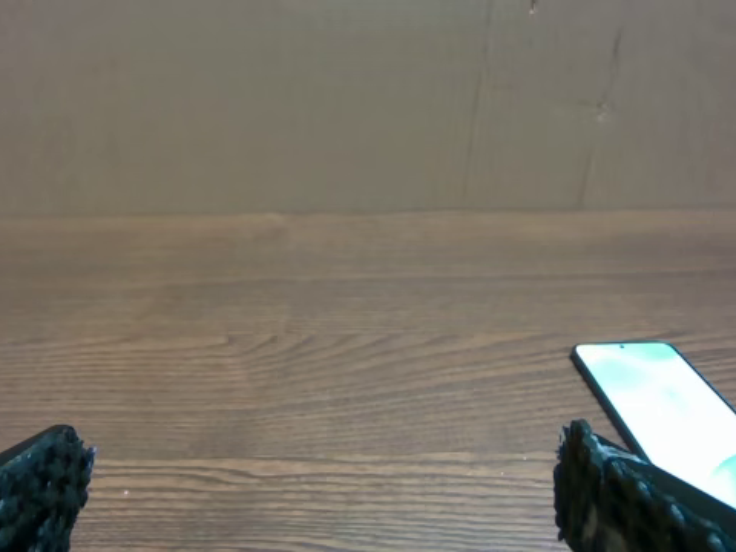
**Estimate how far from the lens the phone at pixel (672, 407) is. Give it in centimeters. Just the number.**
33.6

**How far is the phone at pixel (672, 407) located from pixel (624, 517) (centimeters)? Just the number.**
30.3

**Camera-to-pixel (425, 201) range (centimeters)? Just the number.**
62.9

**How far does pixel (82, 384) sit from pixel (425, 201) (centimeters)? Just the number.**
43.3

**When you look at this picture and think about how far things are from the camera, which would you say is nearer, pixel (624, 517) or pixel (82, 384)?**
pixel (624, 517)

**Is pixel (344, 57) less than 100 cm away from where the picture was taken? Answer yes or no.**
Yes

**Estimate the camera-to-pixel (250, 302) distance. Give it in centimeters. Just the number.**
44.2

